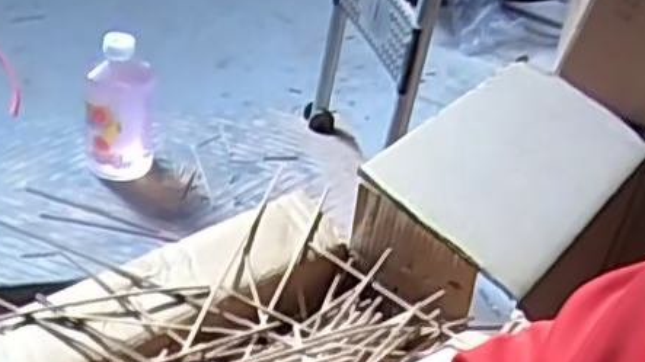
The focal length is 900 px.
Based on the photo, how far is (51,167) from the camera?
118.9 cm

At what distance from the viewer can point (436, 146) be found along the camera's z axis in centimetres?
74.3

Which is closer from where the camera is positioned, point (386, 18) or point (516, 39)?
point (386, 18)

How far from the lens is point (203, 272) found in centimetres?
90.0

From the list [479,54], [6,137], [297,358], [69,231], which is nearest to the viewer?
[297,358]

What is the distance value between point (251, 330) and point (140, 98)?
472mm

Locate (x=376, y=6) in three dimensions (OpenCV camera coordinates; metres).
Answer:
(0.070, -0.226, 1.165)

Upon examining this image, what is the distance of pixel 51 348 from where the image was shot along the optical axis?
2.632 ft

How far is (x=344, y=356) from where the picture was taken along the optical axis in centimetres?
84.0

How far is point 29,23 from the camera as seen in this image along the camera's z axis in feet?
5.776

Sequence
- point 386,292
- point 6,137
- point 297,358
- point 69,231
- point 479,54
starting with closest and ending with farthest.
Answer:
1. point 297,358
2. point 386,292
3. point 69,231
4. point 6,137
5. point 479,54

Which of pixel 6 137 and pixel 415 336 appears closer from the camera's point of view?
pixel 415 336

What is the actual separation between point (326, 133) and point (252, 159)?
0.141 m

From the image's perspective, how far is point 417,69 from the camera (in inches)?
41.73

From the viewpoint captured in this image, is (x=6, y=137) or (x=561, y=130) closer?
(x=561, y=130)

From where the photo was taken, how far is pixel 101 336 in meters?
0.816

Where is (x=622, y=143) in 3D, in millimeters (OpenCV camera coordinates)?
(282, -36, 866)

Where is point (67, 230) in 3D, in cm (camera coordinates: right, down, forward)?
(-31.7, 6.2, 110.8)

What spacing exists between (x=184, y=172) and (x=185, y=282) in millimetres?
359

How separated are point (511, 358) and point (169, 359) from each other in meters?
0.497

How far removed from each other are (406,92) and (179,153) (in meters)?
0.378

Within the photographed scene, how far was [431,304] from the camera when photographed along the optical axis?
0.895 meters

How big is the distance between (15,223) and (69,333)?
34.6 cm
